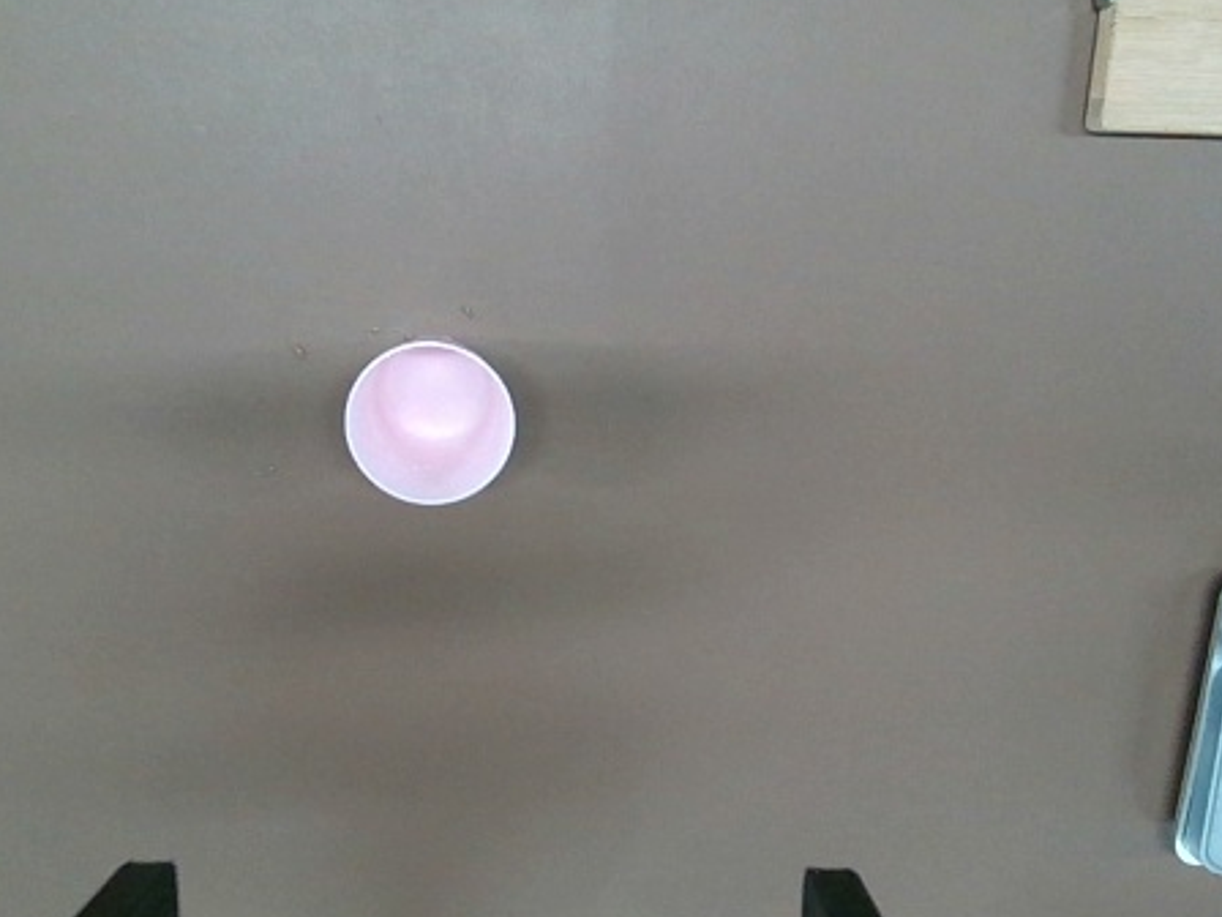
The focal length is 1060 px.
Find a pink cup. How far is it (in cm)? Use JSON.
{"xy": [429, 410], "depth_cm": 55.2}
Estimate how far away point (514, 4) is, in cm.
50.5
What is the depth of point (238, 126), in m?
0.508
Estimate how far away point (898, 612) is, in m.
0.618
